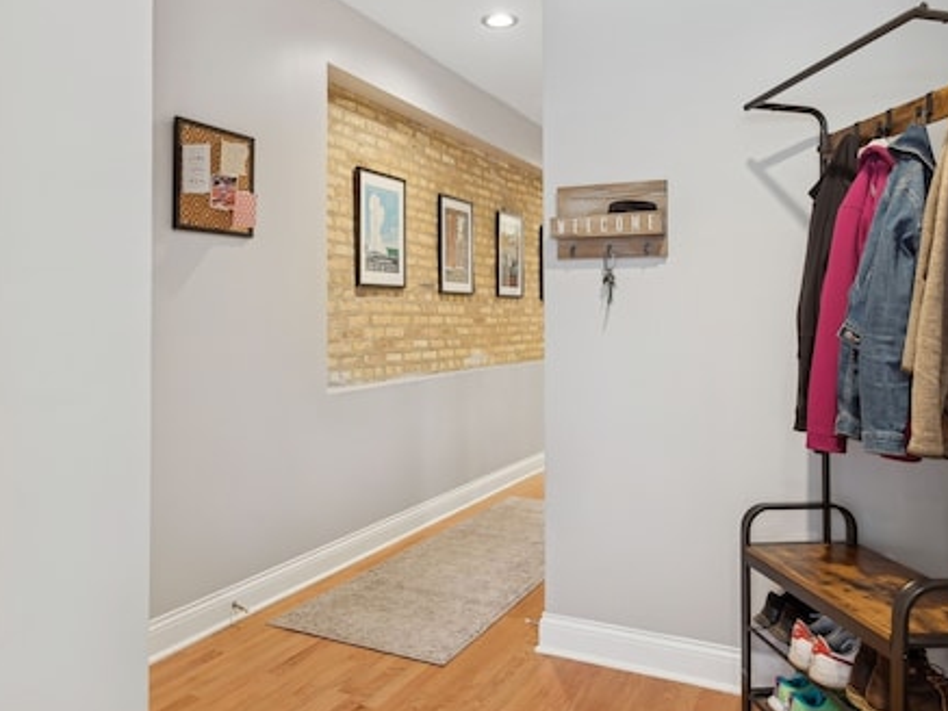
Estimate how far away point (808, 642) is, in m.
1.899
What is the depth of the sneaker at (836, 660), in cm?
179.8
